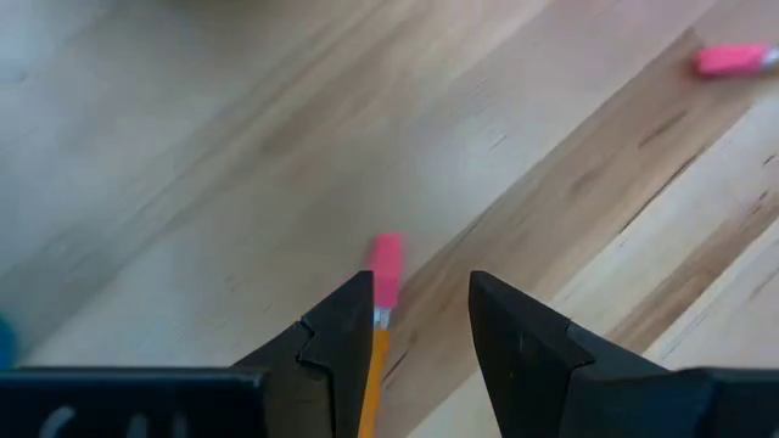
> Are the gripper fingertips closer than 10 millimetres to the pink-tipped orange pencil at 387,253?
no
